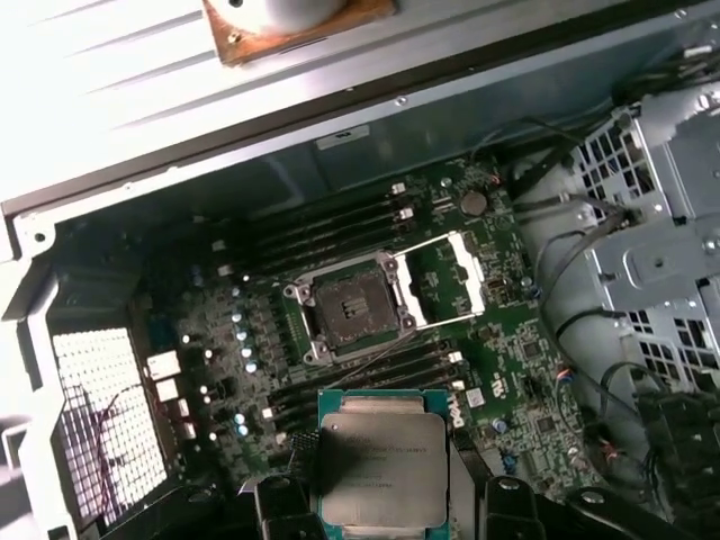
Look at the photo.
### So which is further, pixel [71, 441] or pixel [664, 118]?
a. pixel [71, 441]
b. pixel [664, 118]
b

### Estimate the camera's range to pixel [668, 177].
a. 17.2 centimetres
b. 27.2 centimetres
b

### Roughly how far is pixel [664, 118] from pixel [684, 383] in the actual scene?
a. 17.9 centimetres
b. 36.1 centimetres
a

### Is pixel [200, 509] more than 6 centimetres from where the picture was taken?
a. No
b. Yes
b

### From the camera, how far is pixel [684, 383]?
a. 134.0 centimetres
b. 14.7 centimetres
c. 30.7 centimetres
d. 64.2 centimetres
c

### From this vantage point, how far off is pixel [422, 299]?
a. 35.4 centimetres
b. 65.4 centimetres
a

